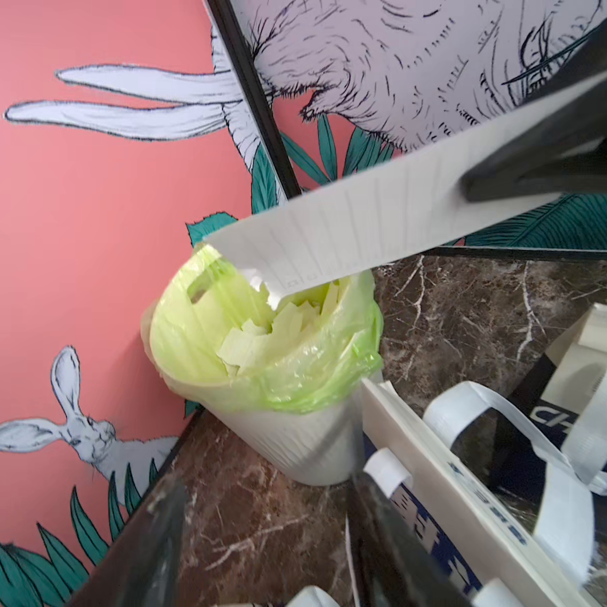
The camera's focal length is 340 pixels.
- Relative to my gripper, is the thin white paper receipt strip seen at 396,209 on the left or the right?
- right
- Along the gripper's pointing direction, how far is the fingertip plane from the thin white paper receipt strip seen at 396,209, in cm?
- 6.4 cm
